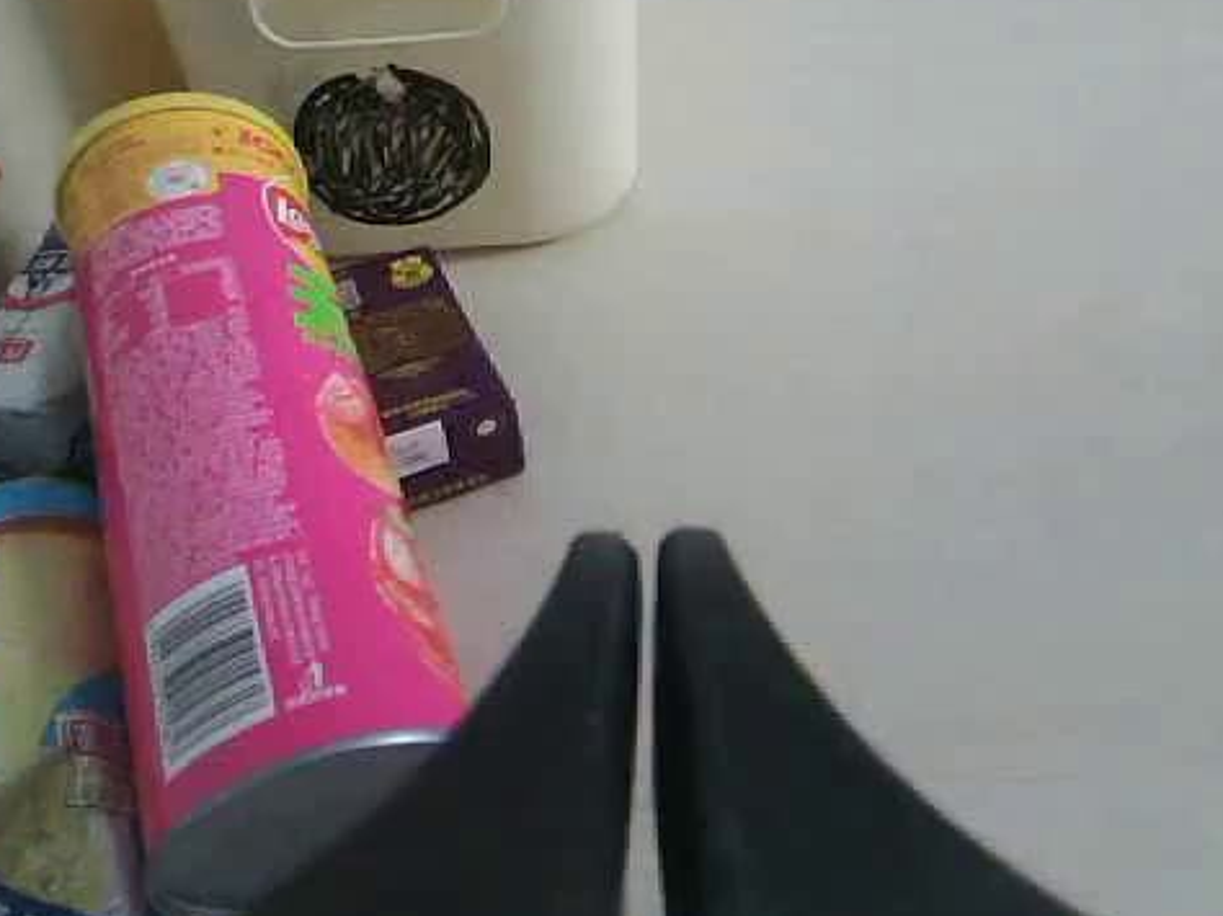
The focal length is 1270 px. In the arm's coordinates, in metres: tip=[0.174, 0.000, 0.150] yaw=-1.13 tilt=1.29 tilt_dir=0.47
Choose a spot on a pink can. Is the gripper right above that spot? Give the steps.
Pink can: at (279, 617)
Spot straight below the gripper: below the image
Gap right in the image ≈ -0.078 m
Gap up in the image ≈ 0.082 m
Image right, in the arm's axes = (cos(yaw), sin(yaw)) = (cos(-1.13), sin(-1.13)) = (0.427, -0.904)
Image up, in the arm's axes = (-sin(yaw), cos(yaw)) = (0.904, 0.427)
Move = gap right × image right + gap up × image up = -0.078 × (0.427, -0.904) + 0.082 × (0.904, 0.427) = (0.041, 0.106) m
Target = tip + move = (0.174, 0.000) + (0.041, 0.106) = (0.215, 0.106) m
Distance to move = √(0.041² + 0.106²) = 0.114 m
Lined up (within 0.02 m)? 0.114 ≥ 0.02, so no
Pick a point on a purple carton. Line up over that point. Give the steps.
Purple carton: at (439, 390)
Spot straight below the gripper: below the image
Gap right in the image ≈ -0.072 m
Gap up in the image ≈ 0.201 m
Image right, in the arm's axes = (cos(yaw), sin(yaw)) = (cos(-1.13), sin(-1.13)) = (0.427, -0.904)
Image up, in the arm's axes = (-sin(yaw), cos(yaw)) = (0.904, 0.427)
Move = gap right × image right + gap up × image up = -0.072 × (0.427, -0.904) + 0.201 × (0.904, 0.427) = (0.151, 0.151) m
Target = tip + move = (0.174, 0.000) + (0.151, 0.151) = (0.325, 0.151) m
Distance to move = √(0.151² + 0.151²) = 0.214 m
Lined up before moving (within 0.02 m)? 0.214 ≥ 0.02, so no
